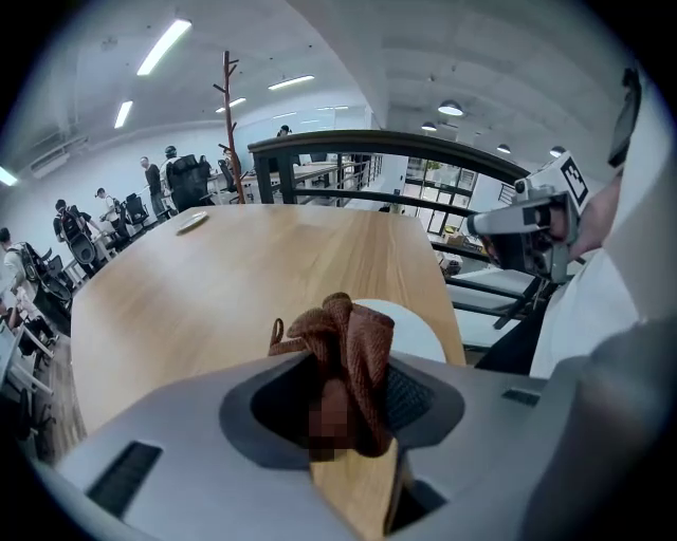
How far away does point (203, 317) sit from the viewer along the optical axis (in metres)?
0.192

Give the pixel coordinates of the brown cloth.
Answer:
(346, 336)

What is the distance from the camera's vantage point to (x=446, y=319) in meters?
0.191

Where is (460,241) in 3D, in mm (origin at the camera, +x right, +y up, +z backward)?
(4206, 1021, -4699)

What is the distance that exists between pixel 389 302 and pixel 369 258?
119 mm

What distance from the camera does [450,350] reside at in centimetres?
15.7

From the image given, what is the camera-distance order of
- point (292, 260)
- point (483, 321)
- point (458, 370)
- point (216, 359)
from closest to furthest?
point (458, 370)
point (216, 359)
point (292, 260)
point (483, 321)

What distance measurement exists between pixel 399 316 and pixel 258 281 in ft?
0.739

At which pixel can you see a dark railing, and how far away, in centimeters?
[370, 143], 44.2 centimeters

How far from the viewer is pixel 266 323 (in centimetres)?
19.3

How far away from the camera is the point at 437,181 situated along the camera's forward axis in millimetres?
4940

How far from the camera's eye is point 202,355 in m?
0.150

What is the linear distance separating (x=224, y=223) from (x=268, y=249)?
0.975 feet

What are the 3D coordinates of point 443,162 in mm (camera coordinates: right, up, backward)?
(344, 359, -409)

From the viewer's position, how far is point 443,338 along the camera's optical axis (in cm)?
17.0

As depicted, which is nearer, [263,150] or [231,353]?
[231,353]

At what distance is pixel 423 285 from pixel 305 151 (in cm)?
62.6

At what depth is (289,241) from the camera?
35.6 centimetres

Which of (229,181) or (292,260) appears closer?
(292,260)
